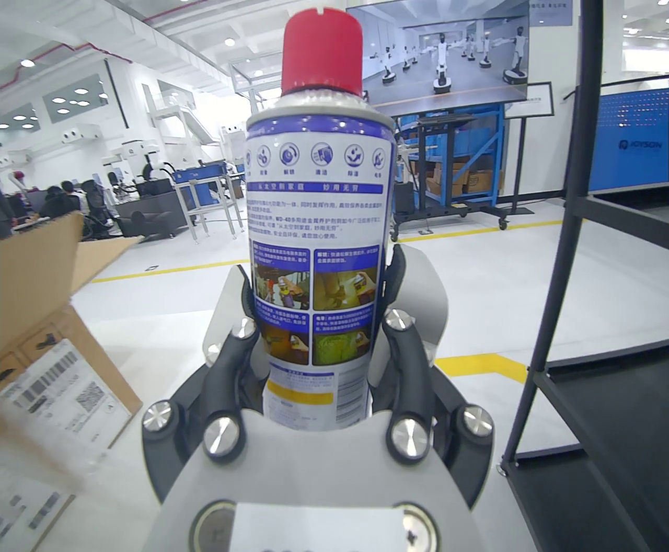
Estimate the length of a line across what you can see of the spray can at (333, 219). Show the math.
Physical span ≈ 5.2 cm
Edges: (248, 216), (387, 221)
Apparent span = sqrt((387 - 248)^2 + (221 - 216)^2) = 139 px
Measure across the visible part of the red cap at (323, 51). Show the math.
Physical span ≈ 2.9 cm
Edges: (283, 50), (362, 52)
Apparent span = sqrt((362 - 283)^2 + (52 - 50)^2) = 79 px
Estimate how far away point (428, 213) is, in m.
2.515
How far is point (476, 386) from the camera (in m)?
0.887
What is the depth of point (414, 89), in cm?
209.9
